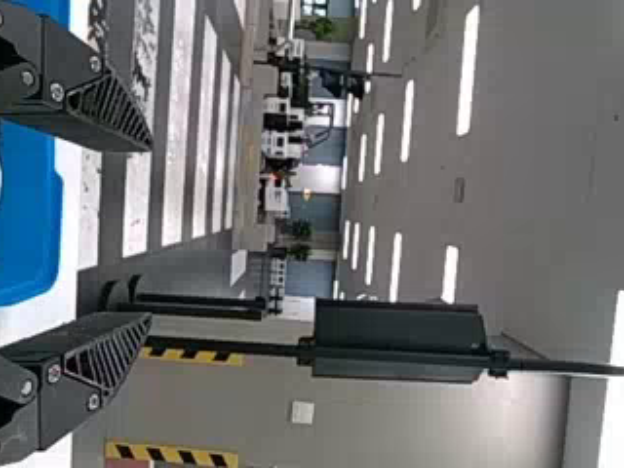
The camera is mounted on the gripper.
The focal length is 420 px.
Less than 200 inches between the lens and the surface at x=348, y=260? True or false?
False.
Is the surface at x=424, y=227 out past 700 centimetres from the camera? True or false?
False.
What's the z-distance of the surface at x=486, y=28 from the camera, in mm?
3774 millimetres.
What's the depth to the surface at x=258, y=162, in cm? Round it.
653 centimetres.
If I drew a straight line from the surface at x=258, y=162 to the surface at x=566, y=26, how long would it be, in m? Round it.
4.57 metres.
